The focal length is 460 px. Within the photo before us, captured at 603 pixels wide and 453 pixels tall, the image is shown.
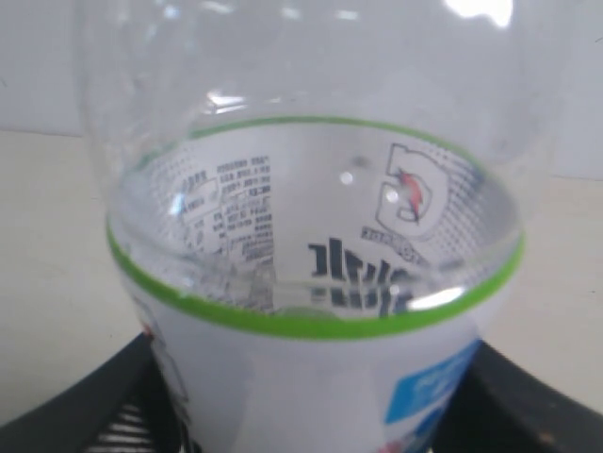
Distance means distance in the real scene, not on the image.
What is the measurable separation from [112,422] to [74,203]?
0.308 meters

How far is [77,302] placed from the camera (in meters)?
0.261

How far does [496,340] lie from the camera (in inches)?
9.08

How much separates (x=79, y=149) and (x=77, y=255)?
0.148 metres

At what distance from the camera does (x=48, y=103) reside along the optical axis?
401 mm

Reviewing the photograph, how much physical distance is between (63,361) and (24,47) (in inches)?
10.45

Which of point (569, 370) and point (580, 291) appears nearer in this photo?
point (569, 370)

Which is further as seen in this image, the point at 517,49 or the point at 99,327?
the point at 517,49

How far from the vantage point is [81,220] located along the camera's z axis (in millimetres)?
325

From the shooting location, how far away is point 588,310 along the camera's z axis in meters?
0.246

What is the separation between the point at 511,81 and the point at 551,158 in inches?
2.73

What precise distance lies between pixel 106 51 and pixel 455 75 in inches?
9.84

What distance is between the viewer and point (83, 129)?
1.310ft

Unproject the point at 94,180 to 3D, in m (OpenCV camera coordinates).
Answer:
(-0.161, -0.022, 0.366)

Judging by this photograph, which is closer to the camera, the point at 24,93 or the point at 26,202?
the point at 26,202

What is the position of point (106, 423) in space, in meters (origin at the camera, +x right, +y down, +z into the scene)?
(-0.027, 0.030, 0.066)

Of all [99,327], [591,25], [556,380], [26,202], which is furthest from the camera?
[26,202]

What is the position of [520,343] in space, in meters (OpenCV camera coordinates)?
(0.108, 0.066, 0.230)

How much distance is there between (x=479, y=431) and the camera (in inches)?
3.08

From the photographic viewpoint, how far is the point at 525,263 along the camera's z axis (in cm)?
27.6

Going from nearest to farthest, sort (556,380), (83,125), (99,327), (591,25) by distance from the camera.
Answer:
(556,380)
(99,327)
(591,25)
(83,125)

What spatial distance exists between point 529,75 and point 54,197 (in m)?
0.346

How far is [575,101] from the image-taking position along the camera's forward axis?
31.2 centimetres
